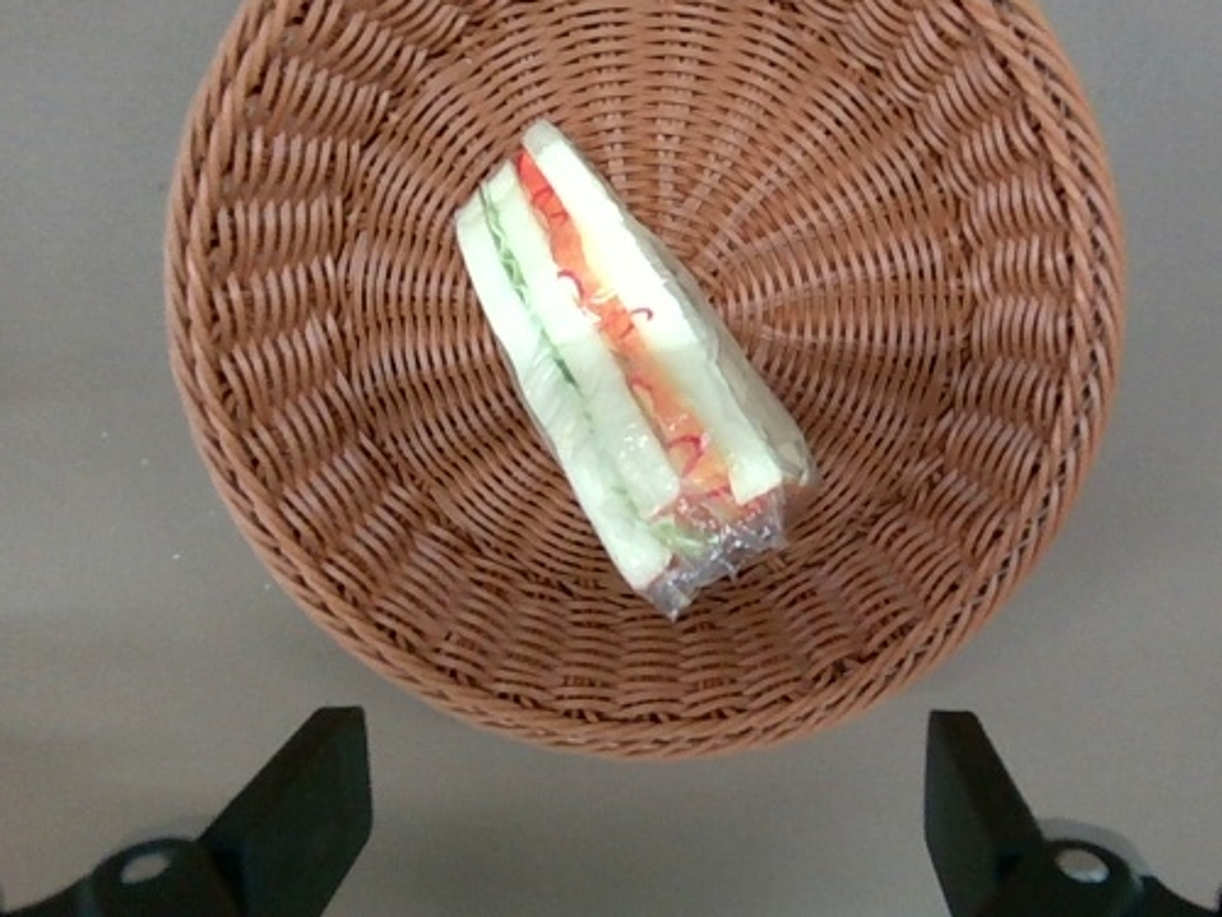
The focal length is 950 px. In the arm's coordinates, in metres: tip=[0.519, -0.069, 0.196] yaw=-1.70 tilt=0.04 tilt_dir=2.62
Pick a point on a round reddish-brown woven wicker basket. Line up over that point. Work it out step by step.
Round reddish-brown woven wicker basket: at (915, 113)
Going straight down, the gripper lands at: (675, 590)
Error right in the image: about 0.075 m
Error up in the image: about 0.120 m
Image right, in the arm's axes = (cos(yaw), sin(yaw)) = (cos(-1.70), sin(-1.70)) = (-0.129, -0.992)
Image up, in the arm's axes = (-sin(yaw), cos(yaw)) = (0.992, -0.129)
Move = error right * image right + error up * image up = 0.075 * (-0.129, -0.992) + 0.120 * (0.992, -0.129) = (0.109, -0.090) m
Target = tip + move = (0.519, -0.069) + (0.109, -0.090) = (0.628, -0.159) m
Distance to move = sqrt(0.109^2 + (-0.090)^2) = 0.141 m
Lined up already (within 0.02 m)? 0.141 >= 0.02, so no
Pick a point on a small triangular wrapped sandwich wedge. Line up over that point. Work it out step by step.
Small triangular wrapped sandwich wedge: at (629, 368)
Going straight down, the gripper lands at: (675, 590)
Error right in the image: about -0.012 m
Error up in the image: about 0.049 m
Image right, in the arm's axes = (cos(yaw), sin(yaw)) = (cos(-1.70), sin(-1.70)) = (-0.129, -0.992)
Image up, in the arm's axes = (-sin(yaw), cos(yaw)) = (0.992, -0.129)
Move = error right * image right + error up * image up = -0.012 * (-0.129, -0.992) + 0.049 * (0.992, -0.129) = (0.050, 0.006) m
Target = tip + move = (0.519, -0.069) + (0.050, 0.006) = (0.569, -0.063) m
Distance to move = sqrt(0.050^2 + 0.006^2) = 0.050 m
Lined up already (within 0.02 m)? 0.050 >= 0.02, so no
